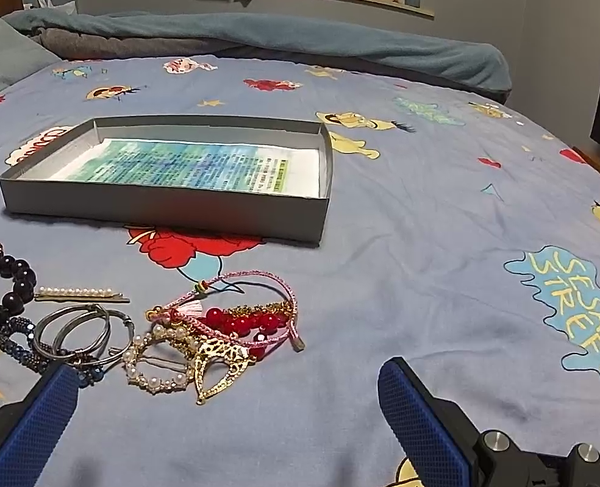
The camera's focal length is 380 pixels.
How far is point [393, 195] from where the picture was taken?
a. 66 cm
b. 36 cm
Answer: b. 36 cm
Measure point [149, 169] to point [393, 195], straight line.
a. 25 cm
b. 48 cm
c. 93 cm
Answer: a. 25 cm
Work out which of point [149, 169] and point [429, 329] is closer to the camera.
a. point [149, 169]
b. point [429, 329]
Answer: b. point [429, 329]
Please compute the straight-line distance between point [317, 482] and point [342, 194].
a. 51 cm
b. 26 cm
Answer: b. 26 cm
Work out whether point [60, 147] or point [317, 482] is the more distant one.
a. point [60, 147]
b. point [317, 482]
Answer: a. point [60, 147]
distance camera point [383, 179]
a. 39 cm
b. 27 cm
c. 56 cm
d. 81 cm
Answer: a. 39 cm
